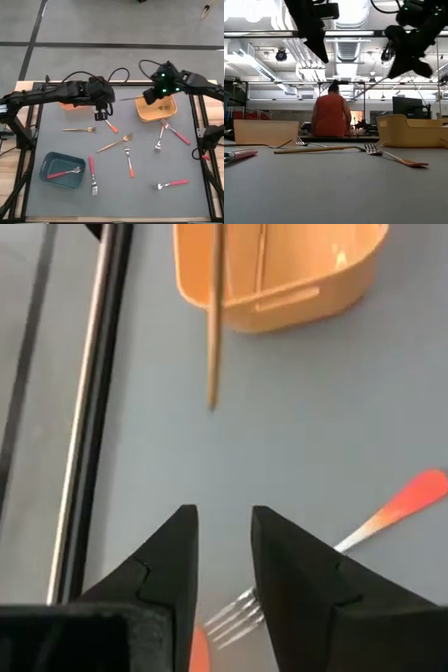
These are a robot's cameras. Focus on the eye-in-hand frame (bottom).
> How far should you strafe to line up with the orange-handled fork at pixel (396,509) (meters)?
Right 0.134 meters.
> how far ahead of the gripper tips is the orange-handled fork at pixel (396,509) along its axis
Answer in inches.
Roughly 6.1 inches.
